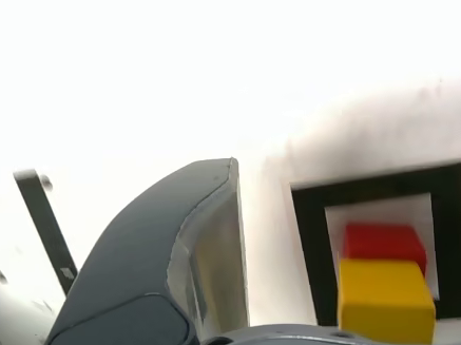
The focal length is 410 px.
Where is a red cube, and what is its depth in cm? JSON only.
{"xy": [367, 242], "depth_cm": 23.2}
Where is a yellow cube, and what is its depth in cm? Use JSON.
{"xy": [386, 305], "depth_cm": 18.7}
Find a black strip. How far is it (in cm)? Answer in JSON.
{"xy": [32, 190], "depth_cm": 29.3}
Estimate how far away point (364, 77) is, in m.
0.22
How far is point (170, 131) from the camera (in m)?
0.26
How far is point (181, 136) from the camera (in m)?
0.26
